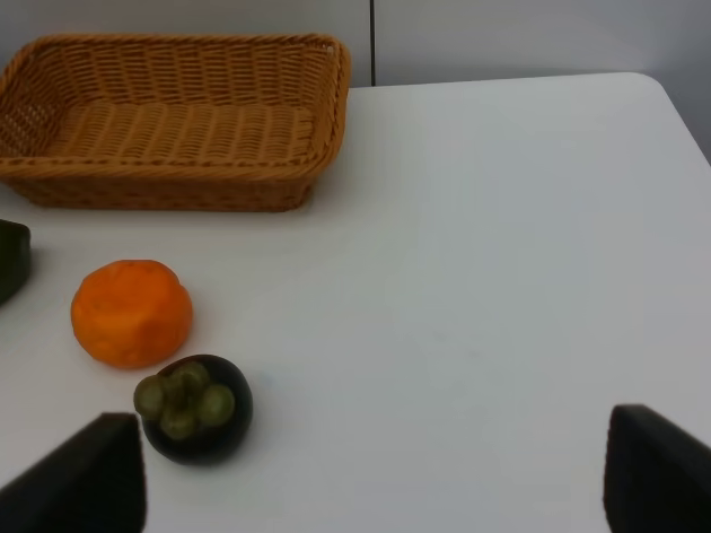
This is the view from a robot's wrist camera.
<question>Estimate the camera's range to the light basket located at x=163, y=175. Tell me briefly.</question>
<answer>Maybe 49 centimetres.</answer>
<question>Estimate the camera's range to point x=126, y=373. Tell me briefly.</question>
<answer>Maybe 45 centimetres.</answer>
<question>Estimate the camera's range to point x=64, y=395. Tell me briefly.</question>
<answer>Maybe 44 centimetres.</answer>
<question>Estimate the camera's range to point x=366, y=424. Tell me briefly.</question>
<answer>Maybe 42 centimetres.</answer>
<question>Estimate the camera's range to point x=626, y=504. Tell me briefly.</question>
<answer>Maybe 12 centimetres.</answer>
